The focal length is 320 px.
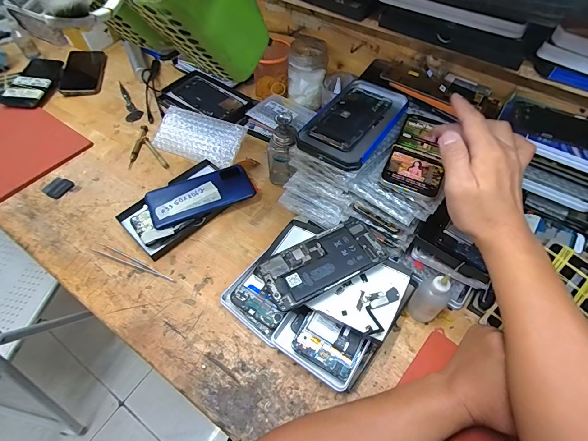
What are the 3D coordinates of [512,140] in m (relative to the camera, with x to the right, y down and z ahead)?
(0.234, -0.085, 0.342)

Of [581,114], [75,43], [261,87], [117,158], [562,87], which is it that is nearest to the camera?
[562,87]

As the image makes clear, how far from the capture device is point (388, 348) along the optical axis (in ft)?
1.32

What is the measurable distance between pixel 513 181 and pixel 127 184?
0.55 meters

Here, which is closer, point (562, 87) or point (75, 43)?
point (562, 87)

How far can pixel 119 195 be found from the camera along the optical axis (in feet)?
1.75

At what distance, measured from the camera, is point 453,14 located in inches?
15.33

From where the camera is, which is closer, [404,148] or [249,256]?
[404,148]

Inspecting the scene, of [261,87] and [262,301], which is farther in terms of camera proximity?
[261,87]

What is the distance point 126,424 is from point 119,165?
749mm

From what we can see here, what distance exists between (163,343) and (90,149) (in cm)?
40.5

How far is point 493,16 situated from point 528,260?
28.4 centimetres

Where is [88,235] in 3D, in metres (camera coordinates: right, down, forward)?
(-0.313, 0.022, 0.485)

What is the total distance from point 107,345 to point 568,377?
114.0 centimetres

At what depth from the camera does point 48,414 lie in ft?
2.93

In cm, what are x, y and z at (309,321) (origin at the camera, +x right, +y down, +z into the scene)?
(1.8, 12.1, 38.3)

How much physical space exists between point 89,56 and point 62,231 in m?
0.51

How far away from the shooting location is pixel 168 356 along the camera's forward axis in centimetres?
38.9

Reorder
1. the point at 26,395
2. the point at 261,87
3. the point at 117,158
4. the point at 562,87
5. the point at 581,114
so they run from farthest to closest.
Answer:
the point at 26,395
the point at 261,87
the point at 117,158
the point at 581,114
the point at 562,87

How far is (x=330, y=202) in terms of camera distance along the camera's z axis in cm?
45.3

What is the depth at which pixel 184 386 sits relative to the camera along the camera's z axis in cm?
37.2

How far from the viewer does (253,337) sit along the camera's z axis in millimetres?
408

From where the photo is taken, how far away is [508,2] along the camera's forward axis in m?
0.35
